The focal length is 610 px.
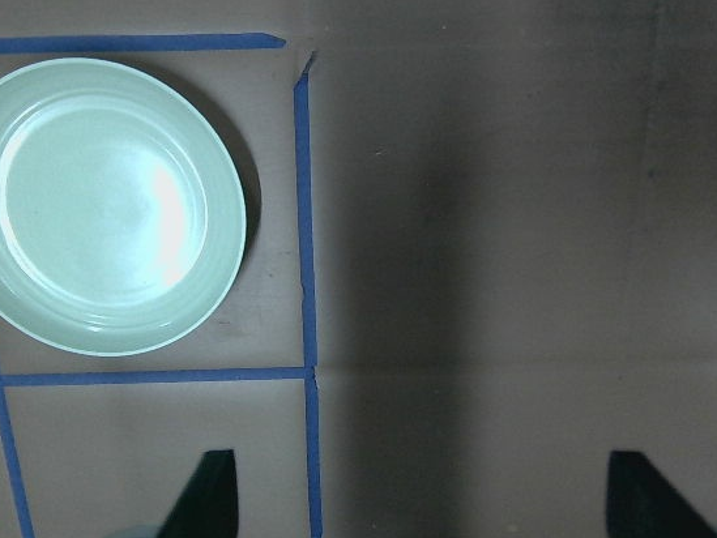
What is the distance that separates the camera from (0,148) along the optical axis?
404 millimetres

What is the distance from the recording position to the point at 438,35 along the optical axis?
40.3cm

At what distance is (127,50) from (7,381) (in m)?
0.264

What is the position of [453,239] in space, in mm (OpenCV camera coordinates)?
(69, -21, 439)

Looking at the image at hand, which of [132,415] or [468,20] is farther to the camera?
[132,415]

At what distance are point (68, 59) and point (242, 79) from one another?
106 millimetres

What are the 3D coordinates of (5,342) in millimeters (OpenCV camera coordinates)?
(-263, 55, 451)

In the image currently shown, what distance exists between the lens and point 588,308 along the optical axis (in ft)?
1.495

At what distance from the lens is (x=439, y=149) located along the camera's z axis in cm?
42.2

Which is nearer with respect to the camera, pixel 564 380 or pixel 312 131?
pixel 312 131

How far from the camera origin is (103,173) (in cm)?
41.6

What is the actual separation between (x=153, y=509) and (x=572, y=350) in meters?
0.359

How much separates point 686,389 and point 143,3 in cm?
48.6

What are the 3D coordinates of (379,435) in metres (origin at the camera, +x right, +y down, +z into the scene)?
(0.017, 0.132, 0.481)

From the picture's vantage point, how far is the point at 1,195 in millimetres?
414

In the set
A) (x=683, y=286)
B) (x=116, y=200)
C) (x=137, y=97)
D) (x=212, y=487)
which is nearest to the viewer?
(x=212, y=487)

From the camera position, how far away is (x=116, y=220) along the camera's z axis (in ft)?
1.394

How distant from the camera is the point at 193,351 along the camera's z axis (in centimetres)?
45.8

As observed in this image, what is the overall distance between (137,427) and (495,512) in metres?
0.298

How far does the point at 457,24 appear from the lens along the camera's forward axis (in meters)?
0.401

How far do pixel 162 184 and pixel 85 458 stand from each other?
0.232 m

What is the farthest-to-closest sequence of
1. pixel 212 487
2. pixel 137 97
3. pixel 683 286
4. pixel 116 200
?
1. pixel 683 286
2. pixel 116 200
3. pixel 137 97
4. pixel 212 487
